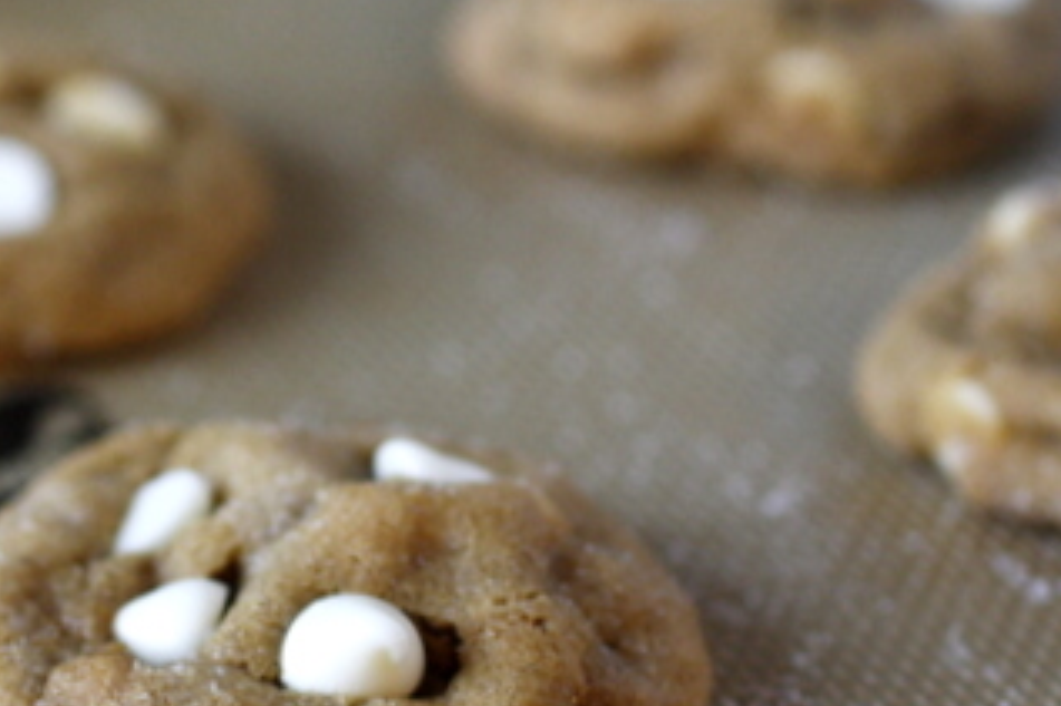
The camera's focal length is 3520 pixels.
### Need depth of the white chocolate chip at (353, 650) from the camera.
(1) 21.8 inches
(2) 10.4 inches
2

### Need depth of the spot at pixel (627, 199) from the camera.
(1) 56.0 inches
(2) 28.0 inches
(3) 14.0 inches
3

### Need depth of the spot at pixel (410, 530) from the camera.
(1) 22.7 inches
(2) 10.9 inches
2

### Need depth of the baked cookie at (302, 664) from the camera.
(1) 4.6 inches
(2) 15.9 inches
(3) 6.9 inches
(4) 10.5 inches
4

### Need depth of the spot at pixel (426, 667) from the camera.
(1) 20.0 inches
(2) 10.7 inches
2

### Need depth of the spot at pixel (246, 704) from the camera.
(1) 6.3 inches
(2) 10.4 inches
2

